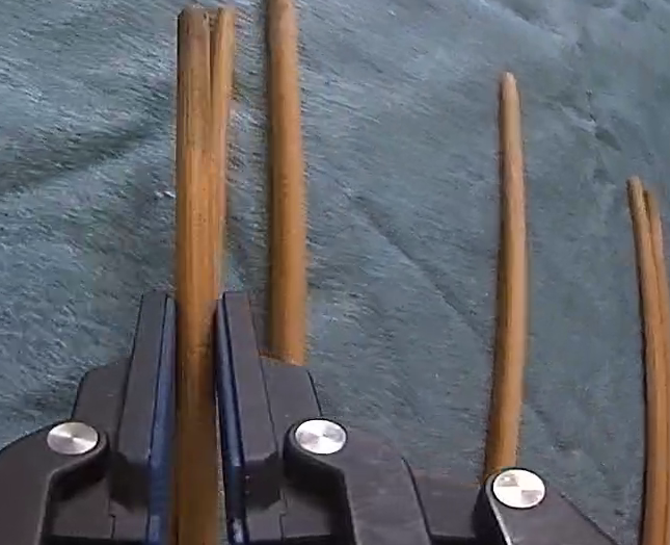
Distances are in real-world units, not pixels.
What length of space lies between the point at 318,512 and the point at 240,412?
2.1 centimetres

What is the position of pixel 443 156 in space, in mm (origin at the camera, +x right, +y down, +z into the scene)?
(33, -34, 190)

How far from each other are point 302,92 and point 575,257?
0.362ft

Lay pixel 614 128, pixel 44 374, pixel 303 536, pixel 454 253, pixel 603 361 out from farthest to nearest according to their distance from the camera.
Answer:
pixel 614 128, pixel 603 361, pixel 454 253, pixel 44 374, pixel 303 536

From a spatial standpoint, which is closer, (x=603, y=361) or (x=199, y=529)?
(x=199, y=529)

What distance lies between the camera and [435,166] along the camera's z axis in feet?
0.61

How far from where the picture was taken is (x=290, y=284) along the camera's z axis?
0.15 metres

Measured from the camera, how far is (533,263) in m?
0.20

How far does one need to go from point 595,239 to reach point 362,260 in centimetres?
10.5

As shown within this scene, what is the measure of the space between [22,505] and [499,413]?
0.14 m

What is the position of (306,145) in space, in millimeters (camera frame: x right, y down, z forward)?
(-7, -33, 165)

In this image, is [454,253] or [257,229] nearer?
[257,229]

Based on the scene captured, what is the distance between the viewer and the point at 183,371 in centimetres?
12.6

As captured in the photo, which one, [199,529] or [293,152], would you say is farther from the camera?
[293,152]

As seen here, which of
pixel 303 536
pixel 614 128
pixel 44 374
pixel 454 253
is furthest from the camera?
pixel 614 128

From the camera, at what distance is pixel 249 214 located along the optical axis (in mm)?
151

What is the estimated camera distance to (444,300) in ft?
0.57

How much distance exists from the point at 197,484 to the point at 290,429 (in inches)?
1.87

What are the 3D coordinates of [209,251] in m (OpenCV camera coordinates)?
(-0.027, -0.005, 0.138)

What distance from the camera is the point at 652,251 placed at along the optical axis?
230 millimetres

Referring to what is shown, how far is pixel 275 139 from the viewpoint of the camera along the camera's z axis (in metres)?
0.16

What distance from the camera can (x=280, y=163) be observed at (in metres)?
0.16

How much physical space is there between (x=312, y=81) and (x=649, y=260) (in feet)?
0.49
